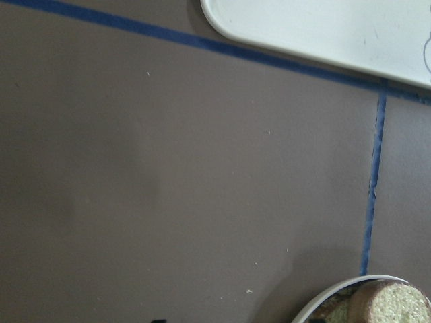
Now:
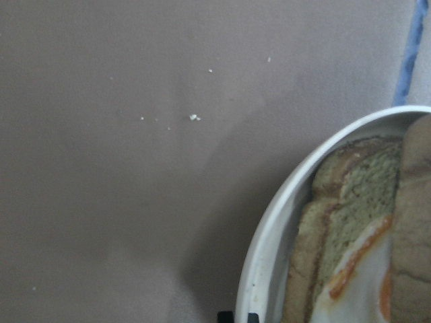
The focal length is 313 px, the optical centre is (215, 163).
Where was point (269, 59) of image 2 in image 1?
[289, 250]
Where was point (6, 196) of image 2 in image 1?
out of view
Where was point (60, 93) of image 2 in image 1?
[179, 296]
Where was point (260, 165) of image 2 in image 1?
[288, 312]
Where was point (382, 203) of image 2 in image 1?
out of view
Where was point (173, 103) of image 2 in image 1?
[238, 288]
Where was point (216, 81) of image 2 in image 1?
[260, 270]
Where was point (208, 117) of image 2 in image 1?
[257, 291]
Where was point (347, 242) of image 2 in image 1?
out of view
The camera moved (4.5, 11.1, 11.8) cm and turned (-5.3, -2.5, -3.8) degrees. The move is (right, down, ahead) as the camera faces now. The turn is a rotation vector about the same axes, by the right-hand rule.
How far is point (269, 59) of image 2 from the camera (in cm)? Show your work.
Match in image 1: (289, 250)
Lens distortion: small
Without the rotation = (289, 250) rotated by (5.3, 2.5, 3.8) degrees = (297, 225)
Parallax in y = 225 - 59 = 166 px
Pixels from centre = 225 - 163 = 62 px
Depth = (focal length * move down - pixels from centre * move ahead) / parallax = (313 * 11.1 - 62 * 11.8) / 166 = (3474.3 - 731.6) / 166 = 2742.7 / 166 = 16.5 cm
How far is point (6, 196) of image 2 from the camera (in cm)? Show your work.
Match in image 1: out of view, so can't triangulate
Estimated depth ≈ 13.8 cm
